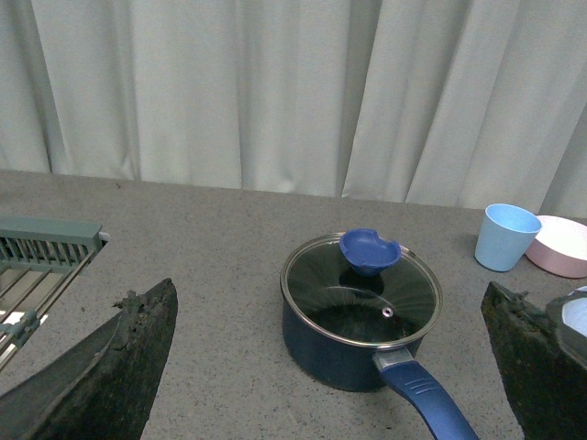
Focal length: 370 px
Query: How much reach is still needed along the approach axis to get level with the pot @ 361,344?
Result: The forward offset of the pot @ 361,344 from the gripper's fingertips along the gripper's pointing direction is 145 millimetres.
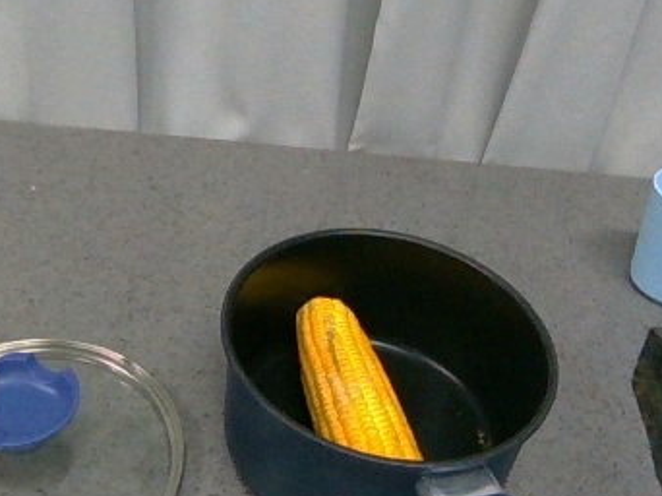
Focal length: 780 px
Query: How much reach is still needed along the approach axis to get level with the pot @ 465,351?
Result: The forward offset of the pot @ 465,351 from the gripper's fingertips along the gripper's pointing direction is 274 millimetres.
